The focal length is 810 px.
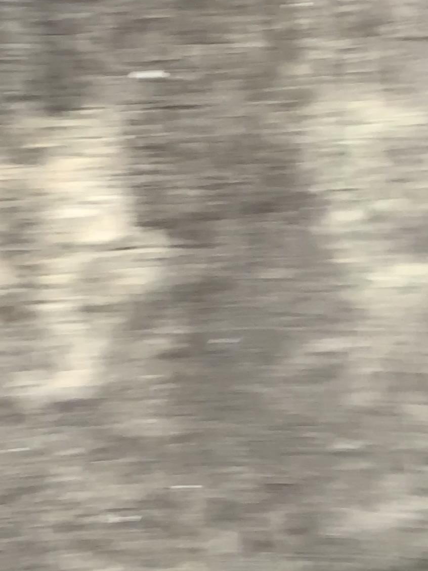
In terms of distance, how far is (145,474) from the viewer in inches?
87.2

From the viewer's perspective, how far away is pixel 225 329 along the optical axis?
2.30m

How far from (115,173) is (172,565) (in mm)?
1074

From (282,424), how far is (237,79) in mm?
1001

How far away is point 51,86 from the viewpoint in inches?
81.5

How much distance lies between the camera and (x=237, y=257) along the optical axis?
231cm

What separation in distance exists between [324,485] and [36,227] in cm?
114

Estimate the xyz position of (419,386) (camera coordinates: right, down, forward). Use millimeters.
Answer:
(647, 318, 2585)

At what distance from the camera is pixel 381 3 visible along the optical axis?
2482 millimetres

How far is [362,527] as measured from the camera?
2.51 metres

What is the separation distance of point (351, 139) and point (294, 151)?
20 centimetres

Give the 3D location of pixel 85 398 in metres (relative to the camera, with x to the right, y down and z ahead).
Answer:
(-0.34, 0.29, 2.14)

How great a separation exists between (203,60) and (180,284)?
625 millimetres

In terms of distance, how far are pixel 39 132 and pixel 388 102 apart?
1094 millimetres

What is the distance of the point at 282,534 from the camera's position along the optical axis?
2396 millimetres

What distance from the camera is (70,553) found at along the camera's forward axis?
214 cm

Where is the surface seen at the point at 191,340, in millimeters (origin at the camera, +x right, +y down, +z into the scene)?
(-62, 153, 2256)

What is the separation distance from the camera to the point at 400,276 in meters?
2.54
